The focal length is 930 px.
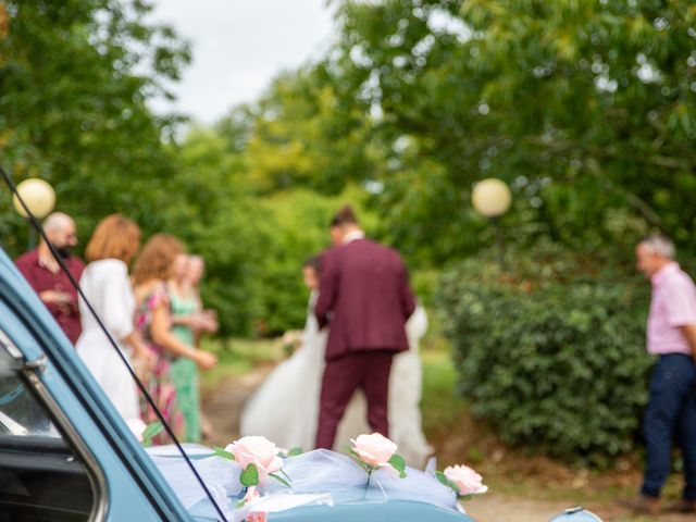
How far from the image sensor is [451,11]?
9.66 m

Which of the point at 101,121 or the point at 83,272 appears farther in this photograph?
the point at 101,121

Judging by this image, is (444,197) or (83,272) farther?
(444,197)

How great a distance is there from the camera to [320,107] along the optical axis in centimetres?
1048

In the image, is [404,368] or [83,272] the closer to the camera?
[83,272]

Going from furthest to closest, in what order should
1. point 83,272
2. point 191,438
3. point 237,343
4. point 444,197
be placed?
point 237,343 > point 444,197 > point 191,438 > point 83,272

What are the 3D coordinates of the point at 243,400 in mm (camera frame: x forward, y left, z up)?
(14766, 1658, -2207)

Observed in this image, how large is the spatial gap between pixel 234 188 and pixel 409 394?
825cm

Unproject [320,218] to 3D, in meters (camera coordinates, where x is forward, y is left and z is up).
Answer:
(32.47, 0.96, 1.49)

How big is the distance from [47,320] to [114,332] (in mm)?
4119

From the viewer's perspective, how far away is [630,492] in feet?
24.1

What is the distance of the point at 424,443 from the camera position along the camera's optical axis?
884 cm

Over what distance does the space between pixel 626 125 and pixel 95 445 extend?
783cm

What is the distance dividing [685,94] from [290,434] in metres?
4.51

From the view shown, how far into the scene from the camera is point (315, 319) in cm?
735

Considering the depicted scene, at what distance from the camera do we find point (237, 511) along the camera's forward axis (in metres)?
2.10

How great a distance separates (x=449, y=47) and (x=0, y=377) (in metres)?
8.23

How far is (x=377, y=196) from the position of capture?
9.79 m

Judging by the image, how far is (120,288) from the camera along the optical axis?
5648 mm

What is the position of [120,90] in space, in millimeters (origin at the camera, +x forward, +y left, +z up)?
(10016, 2441, 1823)

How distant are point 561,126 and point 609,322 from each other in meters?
2.29

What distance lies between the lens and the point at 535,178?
9672mm

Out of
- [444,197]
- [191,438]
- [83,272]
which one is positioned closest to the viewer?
[83,272]
